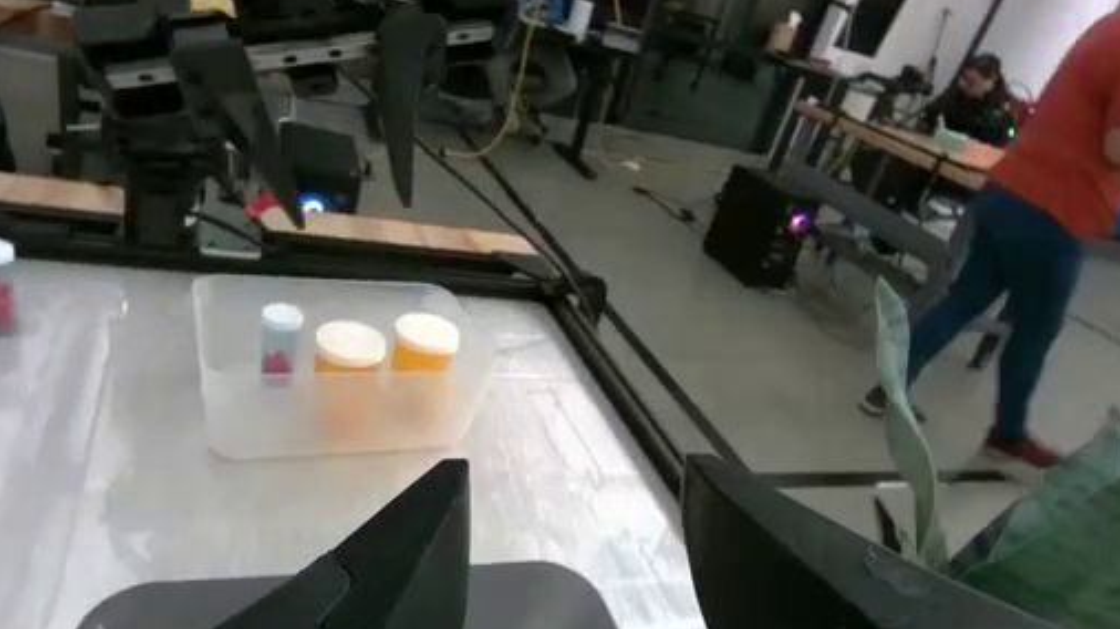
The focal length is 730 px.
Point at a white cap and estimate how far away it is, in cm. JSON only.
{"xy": [353, 344], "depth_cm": 45.0}
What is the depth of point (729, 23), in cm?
445.0
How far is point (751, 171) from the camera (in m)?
3.427
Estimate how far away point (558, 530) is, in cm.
44.5
